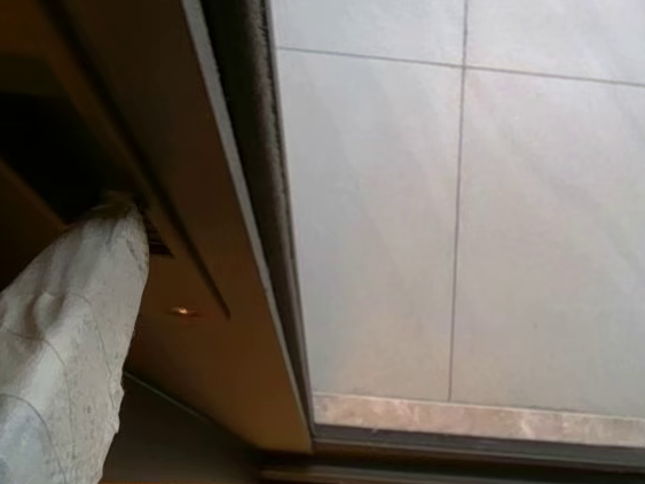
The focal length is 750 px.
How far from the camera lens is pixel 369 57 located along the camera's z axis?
1.347 m

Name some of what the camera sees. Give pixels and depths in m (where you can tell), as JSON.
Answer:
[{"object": "dark floor track", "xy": [545, 474], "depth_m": 1.113}, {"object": "stile", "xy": [167, 181]}]

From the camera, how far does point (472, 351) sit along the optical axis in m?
1.189

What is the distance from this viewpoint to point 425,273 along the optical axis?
4.025 feet

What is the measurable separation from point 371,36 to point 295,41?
0.140 m

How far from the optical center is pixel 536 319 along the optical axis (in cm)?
120.6

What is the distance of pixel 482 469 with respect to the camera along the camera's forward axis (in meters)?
1.115

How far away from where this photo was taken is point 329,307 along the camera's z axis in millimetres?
1206

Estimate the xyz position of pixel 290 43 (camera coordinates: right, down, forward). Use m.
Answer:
(-0.058, -0.355, 1.349)

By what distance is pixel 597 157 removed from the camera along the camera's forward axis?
4.254ft

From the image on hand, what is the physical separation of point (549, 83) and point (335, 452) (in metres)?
0.756

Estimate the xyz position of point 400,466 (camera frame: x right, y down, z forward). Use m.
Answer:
(0.117, 0.341, 1.116)

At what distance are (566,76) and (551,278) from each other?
387 millimetres

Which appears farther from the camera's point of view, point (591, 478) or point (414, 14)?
point (414, 14)

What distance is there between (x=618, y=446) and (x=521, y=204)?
425mm

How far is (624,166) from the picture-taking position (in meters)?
1.293

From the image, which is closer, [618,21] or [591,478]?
[591,478]
